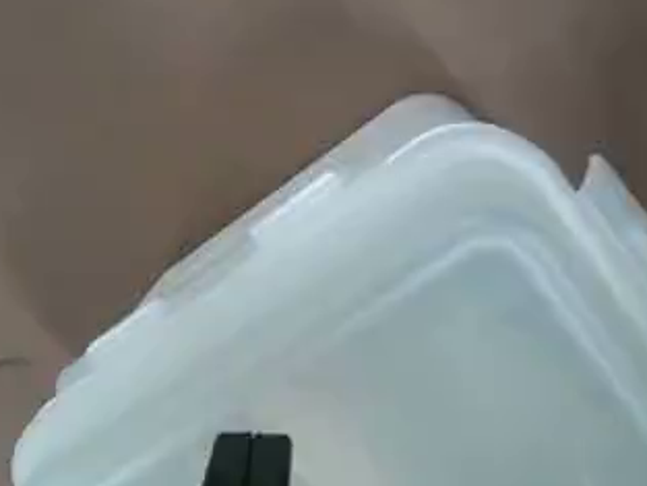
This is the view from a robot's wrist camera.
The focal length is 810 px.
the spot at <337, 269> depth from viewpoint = 16.0 cm
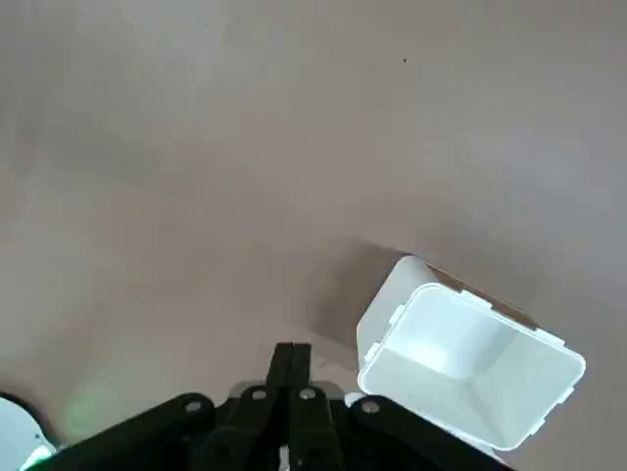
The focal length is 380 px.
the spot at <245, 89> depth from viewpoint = 41.9 cm
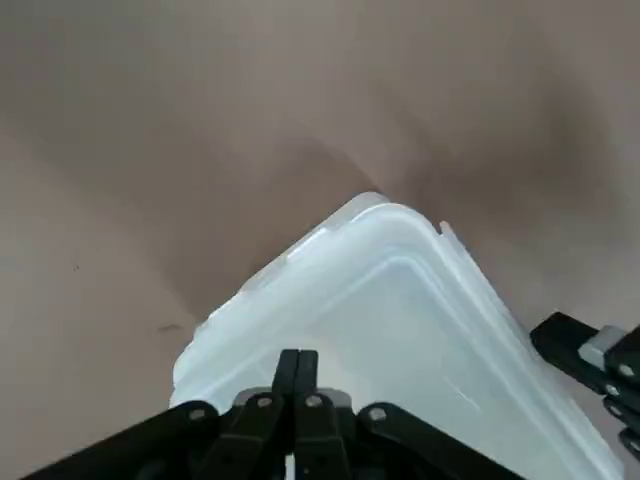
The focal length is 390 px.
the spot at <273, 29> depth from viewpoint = 25.0 cm
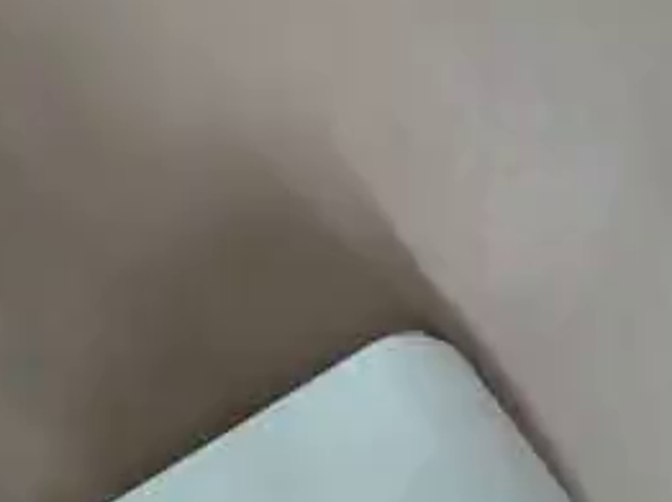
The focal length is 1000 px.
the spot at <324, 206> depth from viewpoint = 22.6 cm
